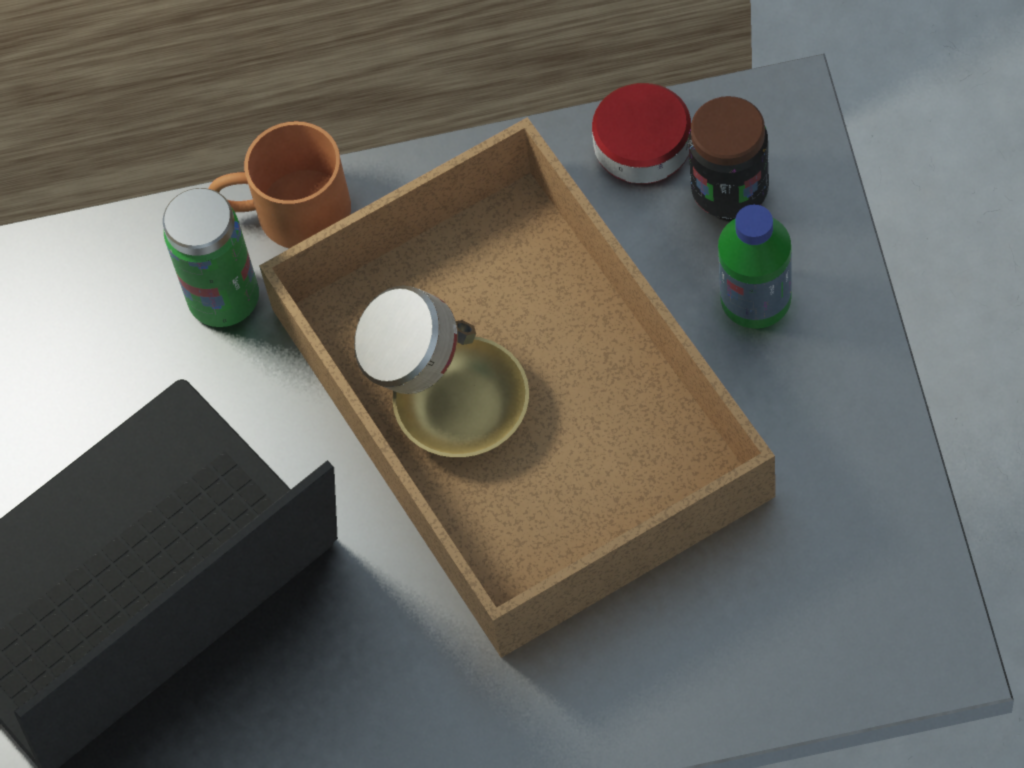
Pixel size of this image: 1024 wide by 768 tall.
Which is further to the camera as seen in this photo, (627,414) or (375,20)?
(375,20)

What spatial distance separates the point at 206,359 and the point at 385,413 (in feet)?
0.54

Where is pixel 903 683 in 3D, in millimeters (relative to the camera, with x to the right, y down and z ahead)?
(307, 235, 2459)

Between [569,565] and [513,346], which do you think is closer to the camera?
[569,565]

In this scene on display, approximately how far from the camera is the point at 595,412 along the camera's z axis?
258.9cm

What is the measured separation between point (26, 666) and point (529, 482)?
43.2cm

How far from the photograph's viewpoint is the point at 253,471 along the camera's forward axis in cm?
257.8

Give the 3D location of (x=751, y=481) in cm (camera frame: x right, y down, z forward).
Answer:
(19.0, 7.7, 249.2)

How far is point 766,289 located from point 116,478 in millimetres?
556

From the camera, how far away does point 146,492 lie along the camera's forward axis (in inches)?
101.47

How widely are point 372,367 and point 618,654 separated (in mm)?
310

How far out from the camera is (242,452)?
2.59m

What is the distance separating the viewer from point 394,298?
2.56m

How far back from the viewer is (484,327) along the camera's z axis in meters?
2.63

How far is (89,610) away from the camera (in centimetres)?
253.2

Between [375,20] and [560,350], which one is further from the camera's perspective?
[375,20]

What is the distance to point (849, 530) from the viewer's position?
8.281 feet
